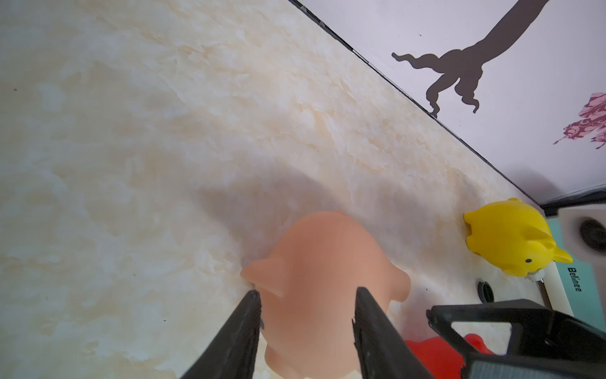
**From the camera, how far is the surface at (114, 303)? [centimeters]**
Roughly 15.5 centimeters.

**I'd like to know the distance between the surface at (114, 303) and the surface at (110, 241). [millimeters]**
Roughly 43 millimeters.

